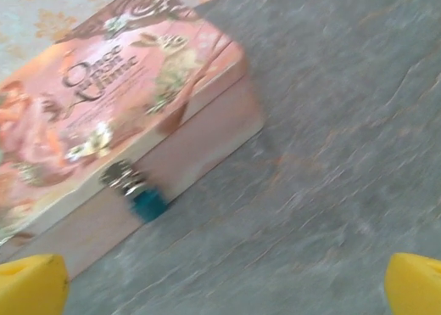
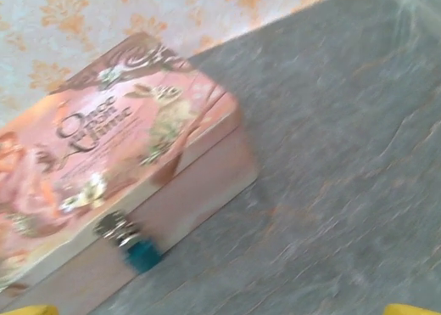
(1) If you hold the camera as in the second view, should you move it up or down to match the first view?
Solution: Down
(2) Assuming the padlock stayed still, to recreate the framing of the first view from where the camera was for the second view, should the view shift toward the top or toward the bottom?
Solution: Toward the bottom
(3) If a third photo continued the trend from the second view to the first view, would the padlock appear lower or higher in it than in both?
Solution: Higher
